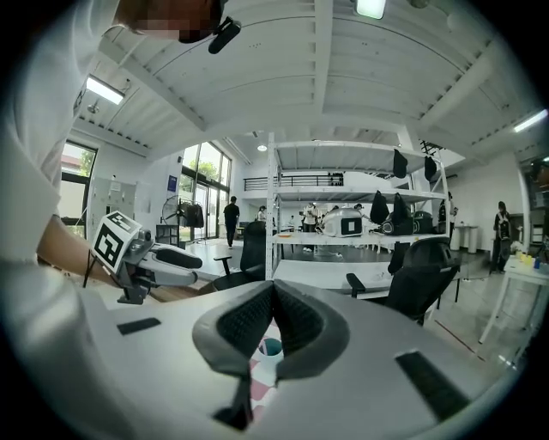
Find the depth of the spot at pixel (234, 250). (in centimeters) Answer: 364.8 centimeters
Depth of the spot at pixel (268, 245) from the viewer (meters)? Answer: 1.049 meters
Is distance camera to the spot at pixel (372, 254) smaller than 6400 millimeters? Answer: Yes
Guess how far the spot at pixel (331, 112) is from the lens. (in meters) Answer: 1.435 meters
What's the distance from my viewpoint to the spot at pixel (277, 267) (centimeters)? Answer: 135.5 centimeters
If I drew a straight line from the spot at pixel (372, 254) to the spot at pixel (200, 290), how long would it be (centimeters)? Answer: 390.9 centimeters
